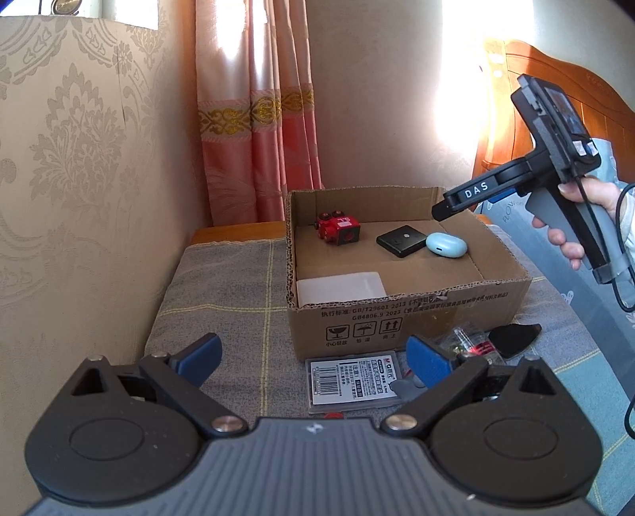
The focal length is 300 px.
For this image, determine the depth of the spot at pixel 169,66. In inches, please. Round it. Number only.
14
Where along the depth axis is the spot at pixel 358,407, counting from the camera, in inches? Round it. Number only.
9
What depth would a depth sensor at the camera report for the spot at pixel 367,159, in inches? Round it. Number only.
43
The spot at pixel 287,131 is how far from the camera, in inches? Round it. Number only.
26
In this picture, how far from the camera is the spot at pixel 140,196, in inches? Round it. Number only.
13
